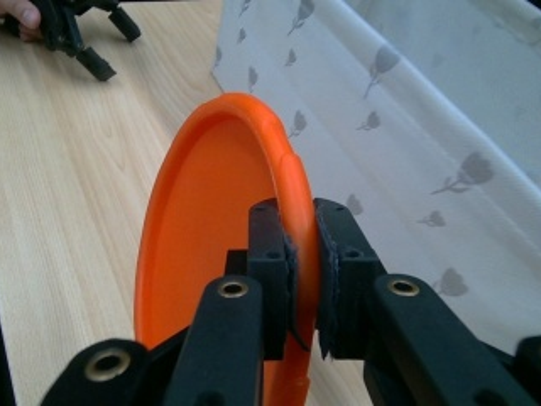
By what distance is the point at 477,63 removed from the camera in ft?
1.504

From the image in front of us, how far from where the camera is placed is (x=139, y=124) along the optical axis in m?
0.414

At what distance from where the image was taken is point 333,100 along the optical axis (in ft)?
0.958

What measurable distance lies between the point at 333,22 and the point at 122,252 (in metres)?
0.255

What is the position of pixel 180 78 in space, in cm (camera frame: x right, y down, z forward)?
(-11.8, -16.3, 47.9)

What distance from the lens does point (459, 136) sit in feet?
0.701

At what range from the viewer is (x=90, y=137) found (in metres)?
0.385

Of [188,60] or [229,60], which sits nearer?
[229,60]

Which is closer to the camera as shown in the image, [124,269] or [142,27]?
[124,269]

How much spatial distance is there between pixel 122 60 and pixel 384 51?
365mm

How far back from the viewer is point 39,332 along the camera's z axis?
270 mm

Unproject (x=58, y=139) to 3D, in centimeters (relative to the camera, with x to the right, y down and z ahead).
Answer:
(-21.8, -6.5, 37.4)

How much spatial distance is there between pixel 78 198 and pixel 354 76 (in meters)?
0.266

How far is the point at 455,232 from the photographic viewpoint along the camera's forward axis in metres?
0.229

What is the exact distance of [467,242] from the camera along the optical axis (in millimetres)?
224

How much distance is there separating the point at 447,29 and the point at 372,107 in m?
0.313

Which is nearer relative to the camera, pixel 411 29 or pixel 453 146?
pixel 453 146
